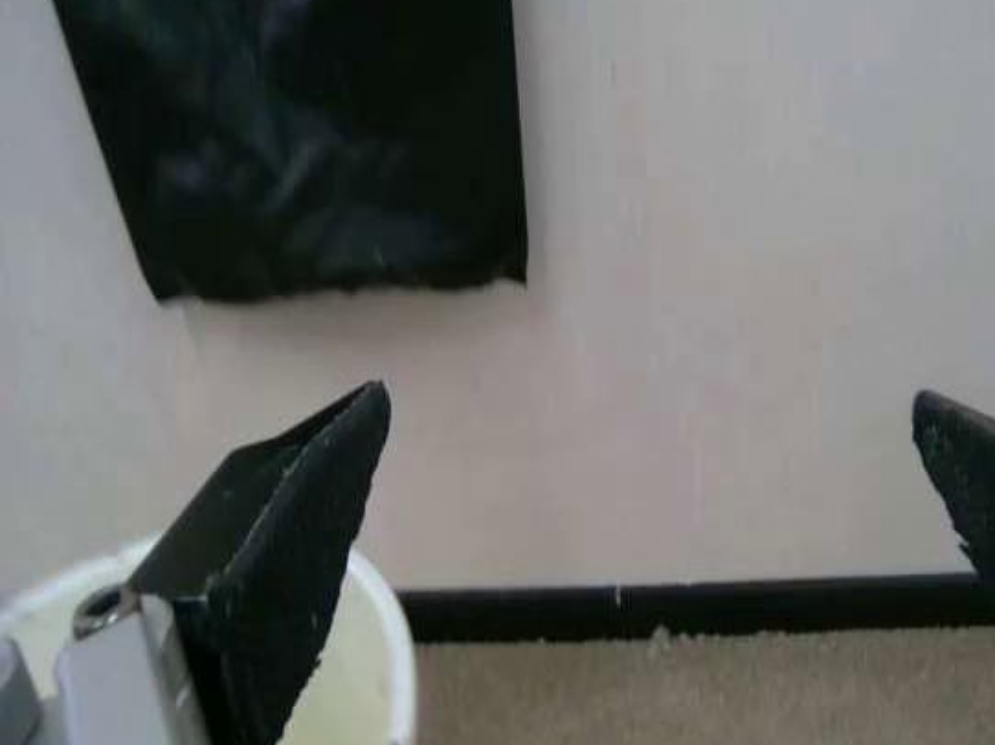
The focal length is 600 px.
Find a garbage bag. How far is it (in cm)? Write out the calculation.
Position in the image: (303, 103)
Edge pixels: (94, 125), (517, 99)
Span in pixels = √((517 - 94)² + (125 - 99)²) = 424 px
True span ≈ 32.7 cm
Distance = focal length × true span / span in pixels = 600 × 32.7 / 424 = 46.3 cm
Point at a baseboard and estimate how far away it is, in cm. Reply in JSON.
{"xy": [944, 599], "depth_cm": 63.0}
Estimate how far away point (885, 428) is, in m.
0.57
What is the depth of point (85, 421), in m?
0.58
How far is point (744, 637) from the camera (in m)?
0.63
